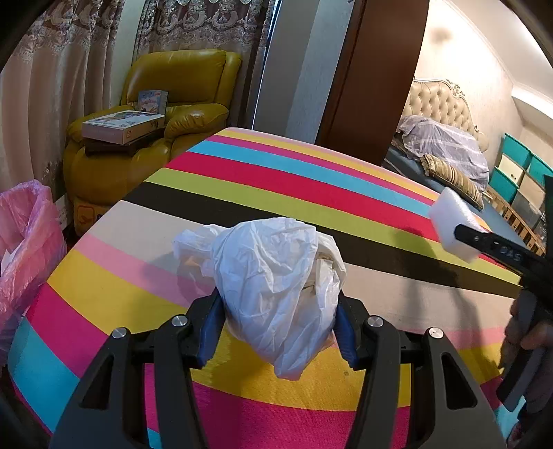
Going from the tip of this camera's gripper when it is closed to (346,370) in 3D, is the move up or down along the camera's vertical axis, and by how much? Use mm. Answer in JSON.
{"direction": "down", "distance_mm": 59}

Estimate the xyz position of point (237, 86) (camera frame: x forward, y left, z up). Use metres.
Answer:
(1.306, 0.309, 1.056)

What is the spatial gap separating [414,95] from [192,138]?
6.461 feet

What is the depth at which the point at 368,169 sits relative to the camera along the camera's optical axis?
1.356ft

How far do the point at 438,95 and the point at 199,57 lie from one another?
217.6 cm

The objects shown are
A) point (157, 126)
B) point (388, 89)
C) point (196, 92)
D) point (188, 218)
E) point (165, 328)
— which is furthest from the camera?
point (196, 92)

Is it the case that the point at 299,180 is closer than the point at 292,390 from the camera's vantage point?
No

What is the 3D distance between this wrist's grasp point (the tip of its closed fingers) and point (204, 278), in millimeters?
59

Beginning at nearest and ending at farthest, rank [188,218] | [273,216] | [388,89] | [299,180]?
1. [188,218]
2. [273,216]
3. [299,180]
4. [388,89]

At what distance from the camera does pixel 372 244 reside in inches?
8.65

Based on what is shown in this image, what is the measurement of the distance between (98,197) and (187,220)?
35.56 inches

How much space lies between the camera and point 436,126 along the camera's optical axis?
1249 millimetres

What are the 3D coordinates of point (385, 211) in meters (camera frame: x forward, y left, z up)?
(0.286, -0.157, 0.026)

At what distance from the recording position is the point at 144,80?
95.1cm

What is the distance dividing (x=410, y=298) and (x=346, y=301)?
0.12 meters

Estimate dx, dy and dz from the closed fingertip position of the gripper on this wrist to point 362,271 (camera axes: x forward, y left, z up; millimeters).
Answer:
(56, -78, -5)

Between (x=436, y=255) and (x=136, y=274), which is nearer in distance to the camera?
(x=136, y=274)

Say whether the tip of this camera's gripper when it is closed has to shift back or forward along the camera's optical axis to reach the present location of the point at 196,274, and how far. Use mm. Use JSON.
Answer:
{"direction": "forward", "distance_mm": 20}

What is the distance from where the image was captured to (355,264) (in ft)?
0.63

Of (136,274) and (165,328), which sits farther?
(136,274)

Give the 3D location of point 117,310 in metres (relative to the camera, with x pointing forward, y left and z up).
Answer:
(0.108, 0.112, -0.057)

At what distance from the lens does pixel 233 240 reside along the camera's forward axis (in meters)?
0.10

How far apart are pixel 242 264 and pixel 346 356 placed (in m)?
0.06

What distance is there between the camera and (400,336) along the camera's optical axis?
0.231ft

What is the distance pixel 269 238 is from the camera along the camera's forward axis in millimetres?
100

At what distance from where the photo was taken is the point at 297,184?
288mm

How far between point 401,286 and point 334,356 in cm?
10.6
